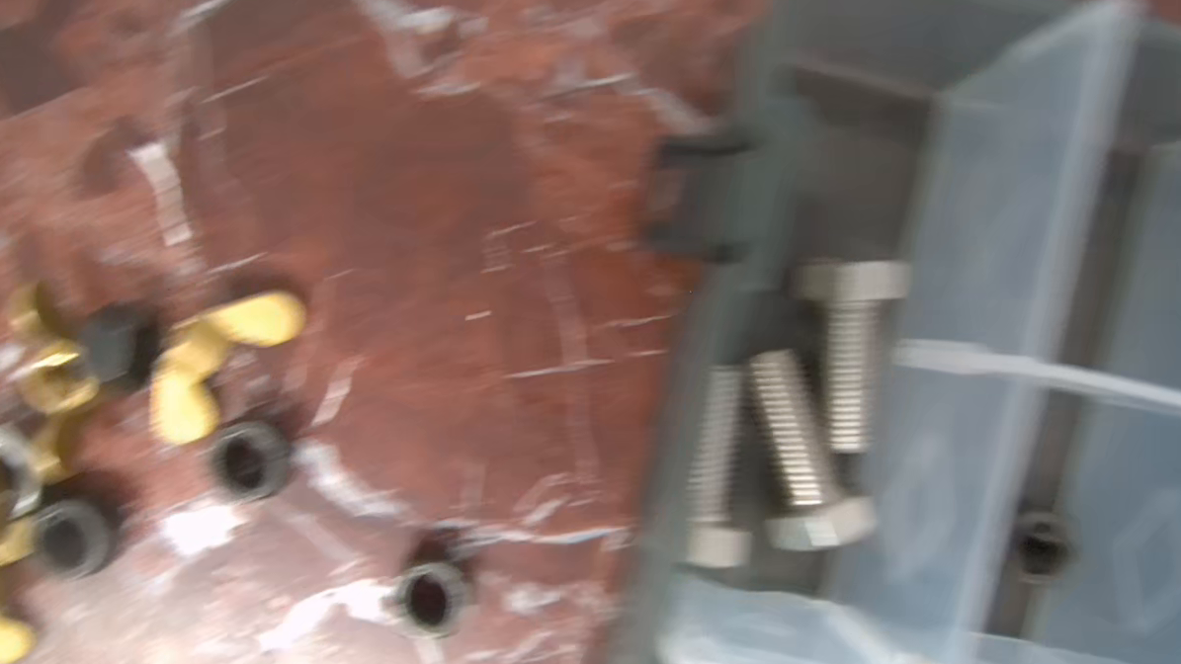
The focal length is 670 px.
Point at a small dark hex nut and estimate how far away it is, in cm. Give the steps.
Pixel: (250, 456)
Edges: (250, 420), (250, 501)
Size in pixels = 501 - 420 = 81 px
True size ~ 2.1 cm
Distance = focal length * true size / size in pixels = 670 * 2.1 / 81 = 17.4 cm
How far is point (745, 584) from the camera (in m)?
0.198
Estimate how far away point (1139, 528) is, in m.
0.174
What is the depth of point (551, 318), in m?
0.195
